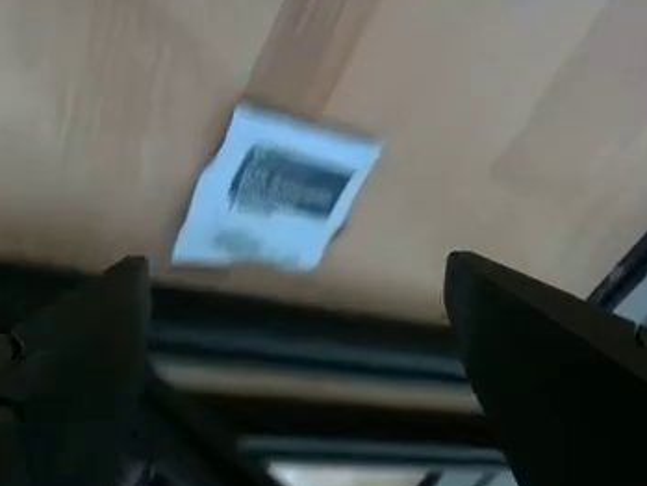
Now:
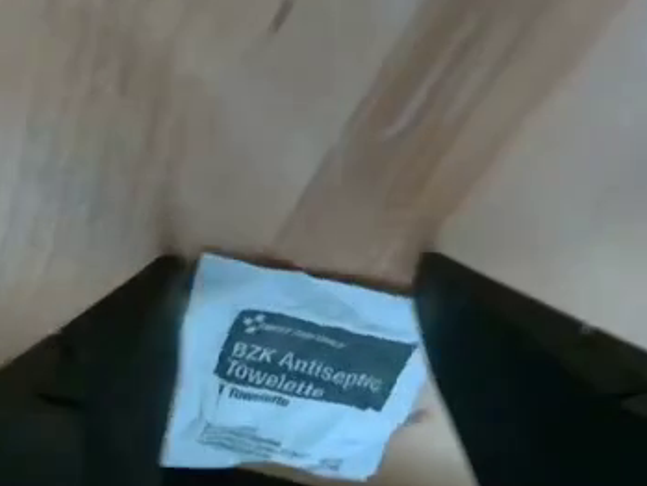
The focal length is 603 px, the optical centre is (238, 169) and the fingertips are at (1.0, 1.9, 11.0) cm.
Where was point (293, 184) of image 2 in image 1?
[239, 82]
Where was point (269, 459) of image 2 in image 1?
[255, 255]
